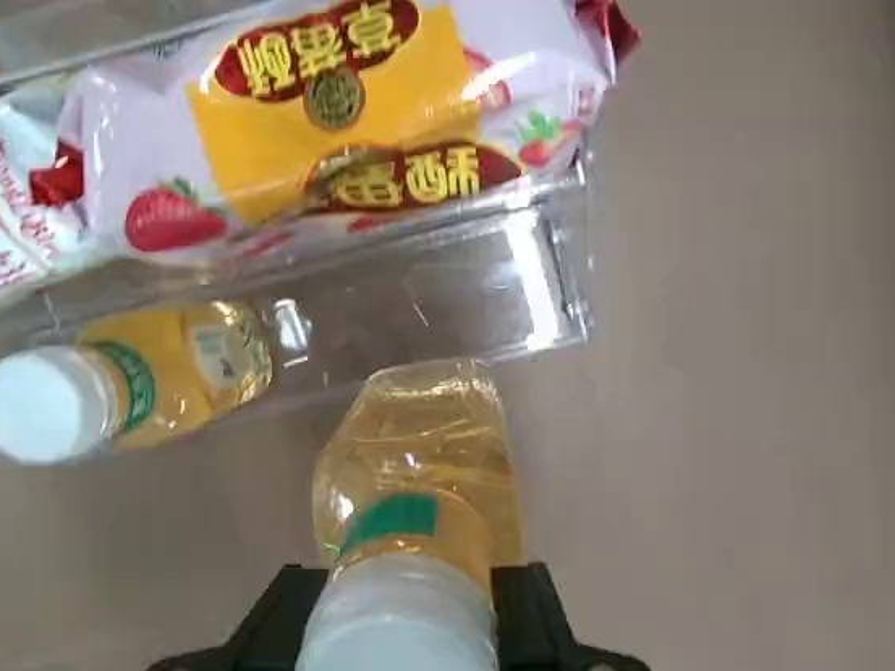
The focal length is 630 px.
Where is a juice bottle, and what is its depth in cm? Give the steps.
Pixel: (146, 375)
Endpoints: (110, 318), (136, 444)
Span in the image = √((136 - 110)² + (444 - 318)²) = 129 px
True span ≈ 5.5 cm
Distance from the camera = focal length × true span / span in the image = 630 × 5.5 / 129 = 26.9 cm
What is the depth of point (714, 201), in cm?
34.9
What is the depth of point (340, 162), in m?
0.186
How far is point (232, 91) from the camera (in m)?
0.182
